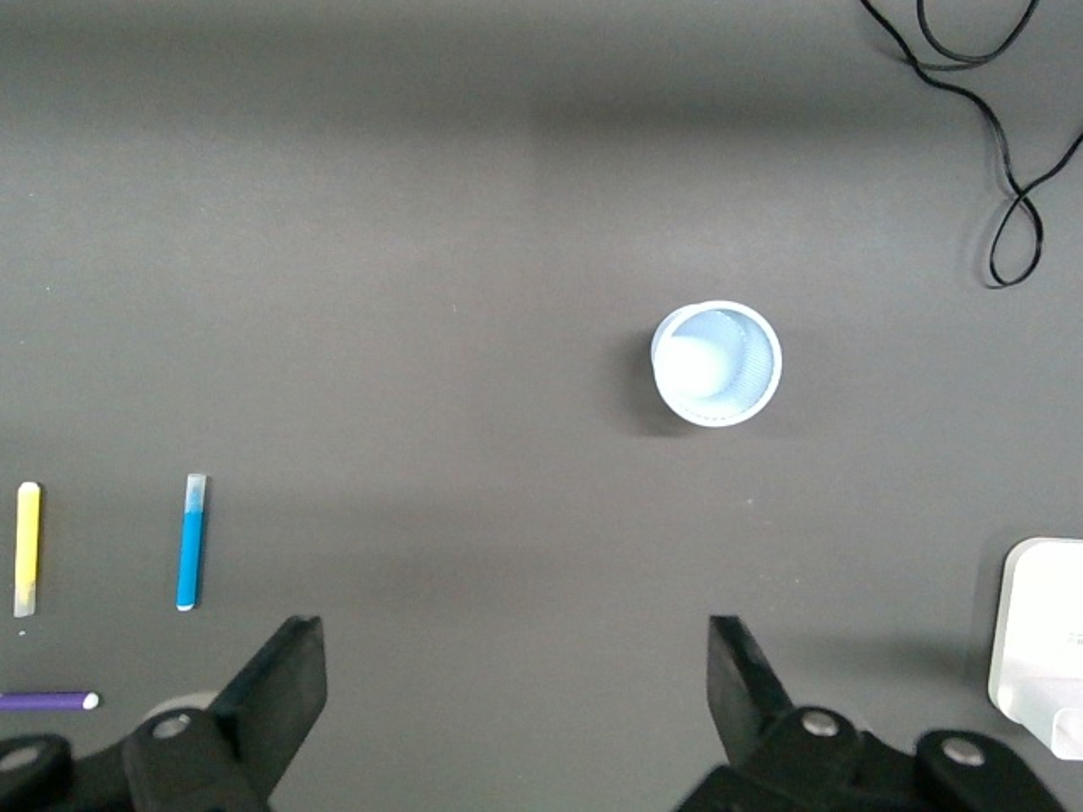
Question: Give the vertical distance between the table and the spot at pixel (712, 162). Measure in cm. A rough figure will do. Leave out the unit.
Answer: 0

